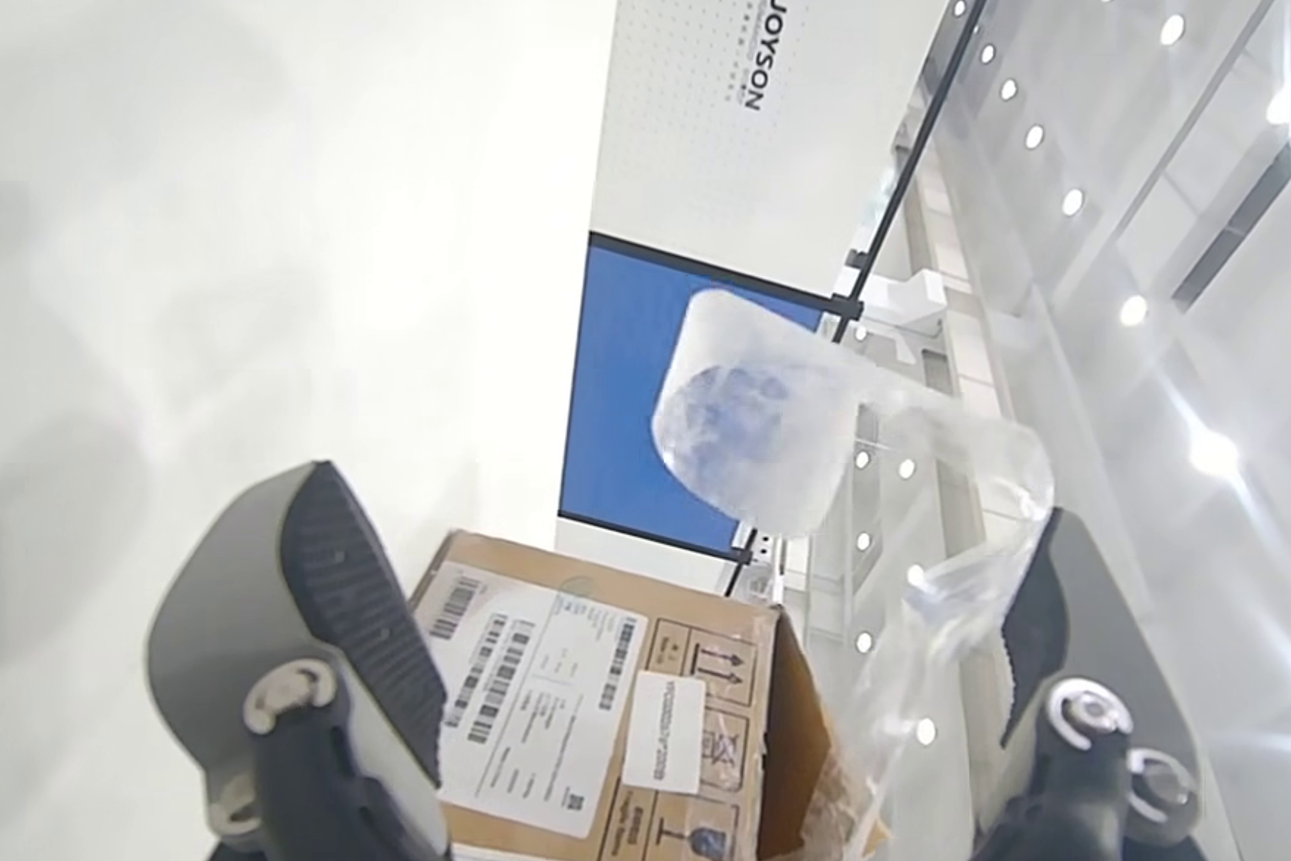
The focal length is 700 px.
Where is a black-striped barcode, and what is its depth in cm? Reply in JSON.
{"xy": [520, 629], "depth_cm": 29.7}
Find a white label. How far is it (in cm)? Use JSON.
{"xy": [670, 704], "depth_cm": 28.9}
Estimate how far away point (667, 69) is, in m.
2.057
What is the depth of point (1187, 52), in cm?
502.6
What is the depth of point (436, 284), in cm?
24.1
